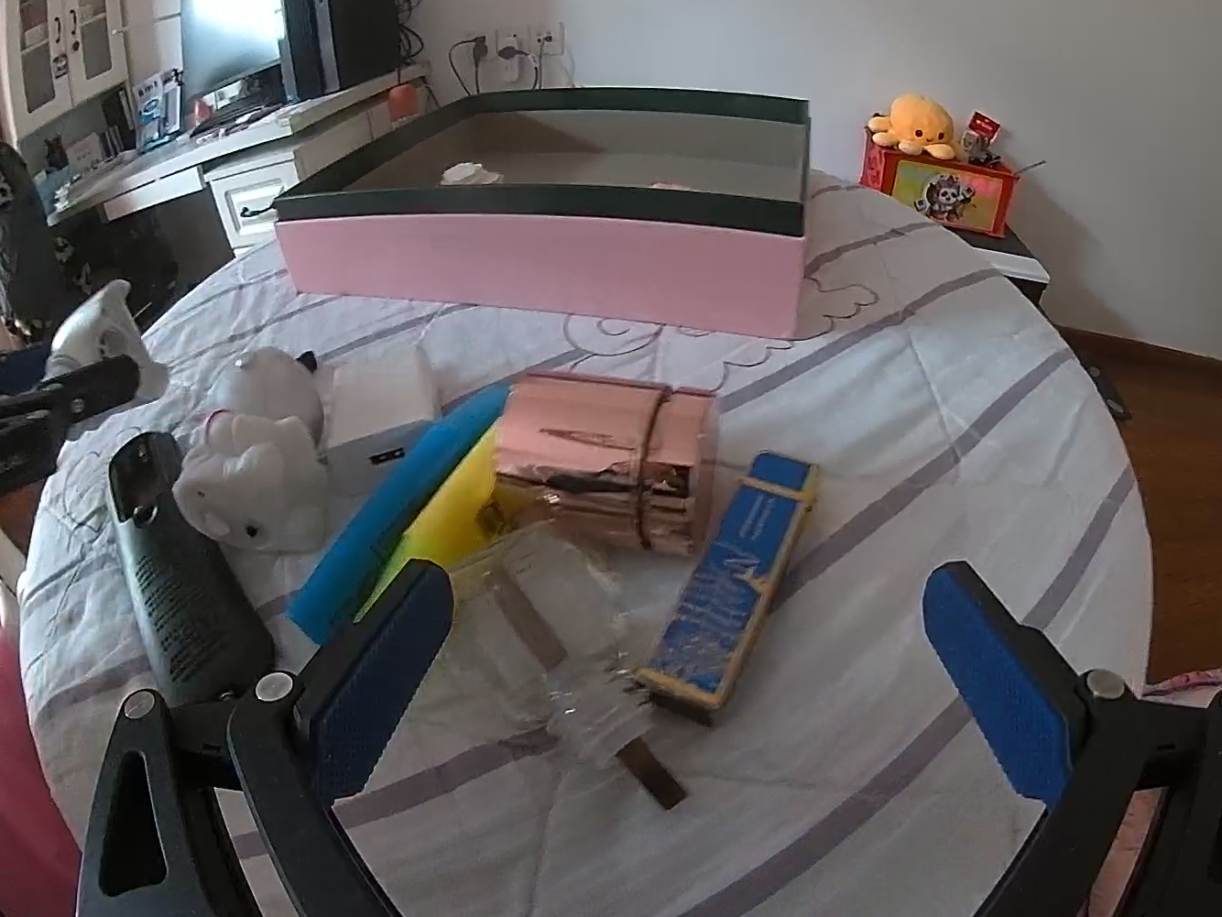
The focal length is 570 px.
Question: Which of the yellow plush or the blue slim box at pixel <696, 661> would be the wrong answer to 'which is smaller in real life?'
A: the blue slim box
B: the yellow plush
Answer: B: the yellow plush

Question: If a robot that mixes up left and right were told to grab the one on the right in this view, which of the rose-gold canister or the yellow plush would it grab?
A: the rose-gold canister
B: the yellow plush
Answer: A: the rose-gold canister

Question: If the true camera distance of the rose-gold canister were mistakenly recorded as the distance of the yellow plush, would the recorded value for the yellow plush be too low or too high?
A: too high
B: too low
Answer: B: too low

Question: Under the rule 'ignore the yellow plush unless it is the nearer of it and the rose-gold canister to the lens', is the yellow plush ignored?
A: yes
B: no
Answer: A: yes

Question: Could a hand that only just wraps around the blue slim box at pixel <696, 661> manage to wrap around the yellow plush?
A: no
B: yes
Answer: A: no

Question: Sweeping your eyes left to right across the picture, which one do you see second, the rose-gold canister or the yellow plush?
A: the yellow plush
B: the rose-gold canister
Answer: A: the yellow plush

